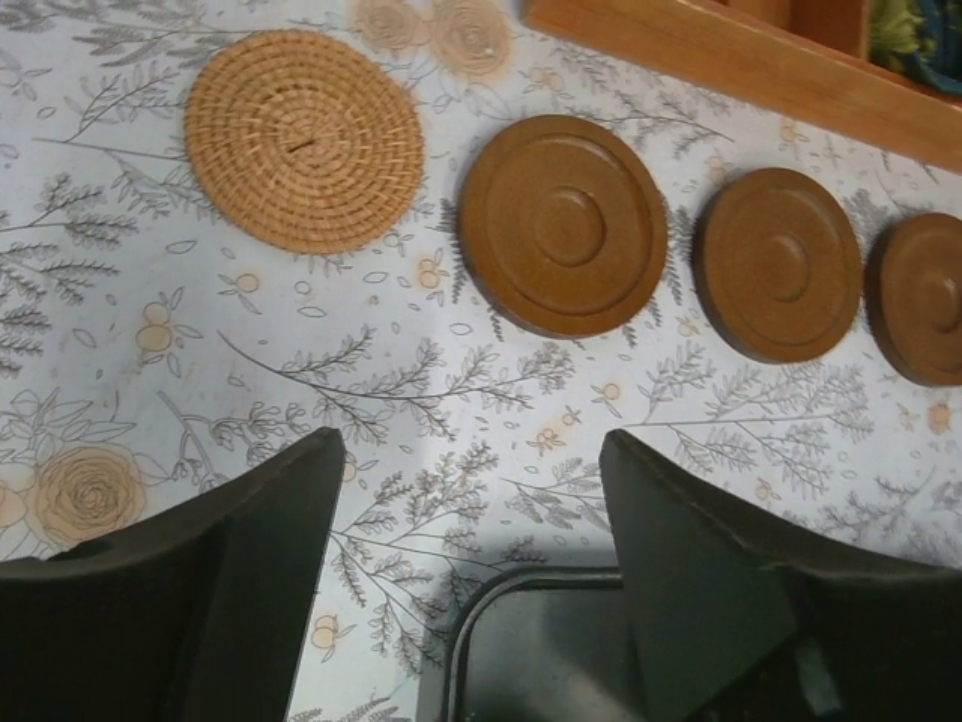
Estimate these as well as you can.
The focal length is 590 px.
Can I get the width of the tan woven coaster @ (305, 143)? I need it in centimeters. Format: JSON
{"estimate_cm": 9.8}
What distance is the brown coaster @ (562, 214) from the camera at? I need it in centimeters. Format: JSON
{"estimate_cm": 28.6}
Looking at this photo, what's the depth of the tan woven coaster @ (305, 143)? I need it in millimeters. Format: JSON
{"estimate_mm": 250}
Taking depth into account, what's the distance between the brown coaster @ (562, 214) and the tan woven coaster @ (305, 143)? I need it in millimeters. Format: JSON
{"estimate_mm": 122}
